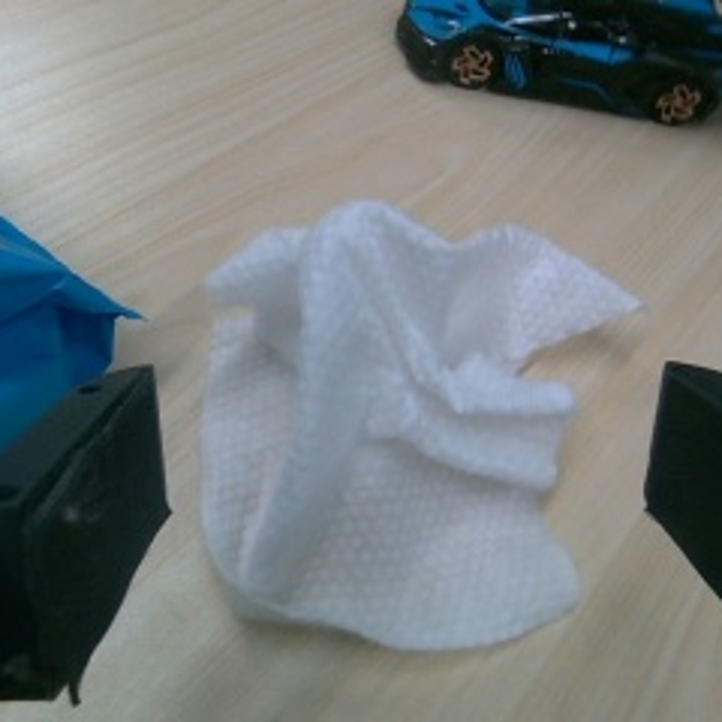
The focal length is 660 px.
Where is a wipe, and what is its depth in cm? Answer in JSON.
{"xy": [380, 428], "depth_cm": 15.7}
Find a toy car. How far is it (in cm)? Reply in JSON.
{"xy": [645, 58], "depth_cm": 26.3}
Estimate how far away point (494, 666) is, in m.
0.15
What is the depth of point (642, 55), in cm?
26.3
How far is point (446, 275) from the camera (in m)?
0.15
